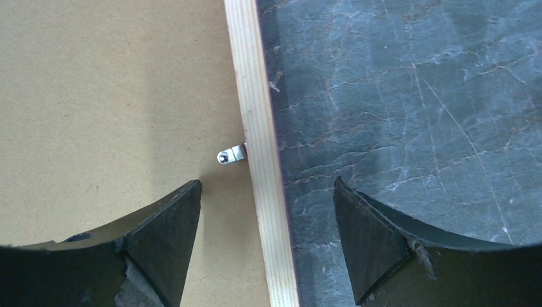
The spot at (x=50, y=33): less than 9.2 centimetres from camera? True or false? -> False
The spot at (x=116, y=55): less than 30 centimetres from camera? True or false? -> True
The spot at (x=55, y=246): less than 3 centimetres from camera? True or false? -> False
